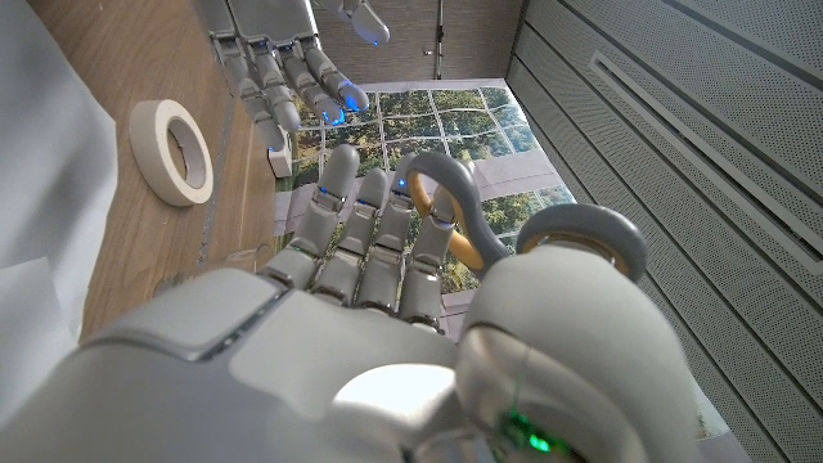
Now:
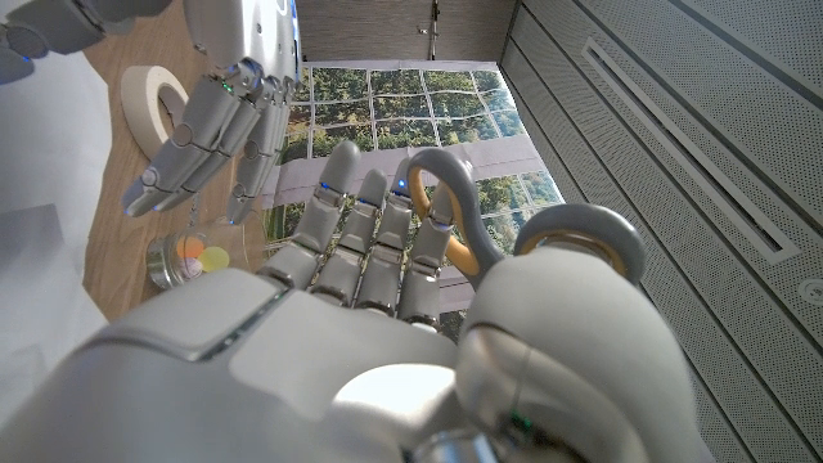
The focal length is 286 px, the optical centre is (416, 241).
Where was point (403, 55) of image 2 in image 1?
[409, 77]
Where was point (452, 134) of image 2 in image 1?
[463, 152]
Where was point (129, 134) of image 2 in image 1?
[137, 171]
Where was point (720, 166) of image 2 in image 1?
[747, 173]
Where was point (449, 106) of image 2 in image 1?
[459, 124]
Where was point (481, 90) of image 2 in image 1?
[491, 107]
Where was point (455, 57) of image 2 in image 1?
[461, 76]
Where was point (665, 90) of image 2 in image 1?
[680, 98]
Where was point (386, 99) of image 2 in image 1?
[395, 121]
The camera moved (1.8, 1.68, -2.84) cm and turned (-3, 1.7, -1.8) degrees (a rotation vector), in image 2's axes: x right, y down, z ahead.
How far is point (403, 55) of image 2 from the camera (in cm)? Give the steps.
Match in image 1: (409, 77)
Lens distortion: small, but non-square pixels can throw off triangulation
Estimated depth: about 198.1 cm
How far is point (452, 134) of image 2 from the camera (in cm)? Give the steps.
Match in image 1: (463, 152)
Lens distortion: small, but non-square pixels can throw off triangulation
Estimated depth: about 92.3 cm
